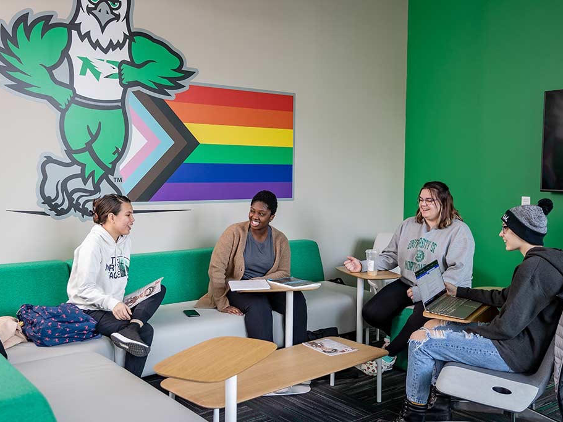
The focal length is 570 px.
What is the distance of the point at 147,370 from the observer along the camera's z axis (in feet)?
11.3

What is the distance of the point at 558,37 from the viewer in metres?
4.43

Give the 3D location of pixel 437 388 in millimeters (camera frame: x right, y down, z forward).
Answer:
(751, 856, 2730)

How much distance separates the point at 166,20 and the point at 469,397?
3264 millimetres

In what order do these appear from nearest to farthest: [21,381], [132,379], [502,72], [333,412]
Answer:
[21,381]
[132,379]
[333,412]
[502,72]

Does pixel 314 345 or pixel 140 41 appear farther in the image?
pixel 140 41

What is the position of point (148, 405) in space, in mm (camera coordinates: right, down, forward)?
(-524, 764, 2224)

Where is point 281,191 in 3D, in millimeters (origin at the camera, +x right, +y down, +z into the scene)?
(0, -171, 4910)

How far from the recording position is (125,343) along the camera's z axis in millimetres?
2975

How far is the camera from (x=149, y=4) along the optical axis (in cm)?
412

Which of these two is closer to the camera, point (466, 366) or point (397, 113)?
point (466, 366)

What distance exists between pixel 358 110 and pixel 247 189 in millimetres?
1471

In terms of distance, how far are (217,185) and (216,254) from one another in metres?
0.81

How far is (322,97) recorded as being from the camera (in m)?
5.15

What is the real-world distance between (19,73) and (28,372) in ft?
6.60

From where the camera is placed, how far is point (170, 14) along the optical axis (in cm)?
422

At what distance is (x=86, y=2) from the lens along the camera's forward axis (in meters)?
3.86

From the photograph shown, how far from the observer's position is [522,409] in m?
2.55

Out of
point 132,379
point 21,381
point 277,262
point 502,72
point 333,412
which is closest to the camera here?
point 21,381

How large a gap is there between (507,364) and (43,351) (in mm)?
2349

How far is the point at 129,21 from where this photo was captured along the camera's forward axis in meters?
4.03

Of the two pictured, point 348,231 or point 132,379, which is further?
point 348,231

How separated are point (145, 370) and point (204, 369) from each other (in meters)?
1.33
